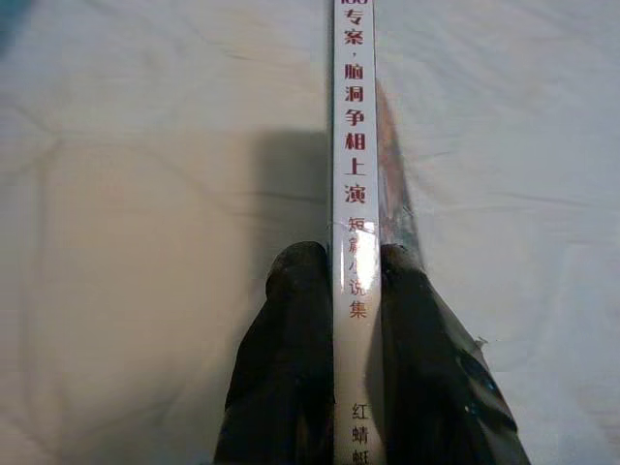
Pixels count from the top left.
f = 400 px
- deeper object, the point at 569,372 vs the point at 49,264: The point at 569,372
- the point at 85,223 observed depth: 0.173 meters
- the point at 444,196 camera range: 0.244 meters
- distance camera to the point at 119,71: 0.220 meters
- the point at 345,91 depth value: 0.098 meters
- point-to-point distance the point at 119,71–the point at 293,76: 0.103 meters
- the point at 293,76 depth (from camera): 0.256 meters
- 3D dist the point at 444,196 to the point at 49,264: 0.209 meters
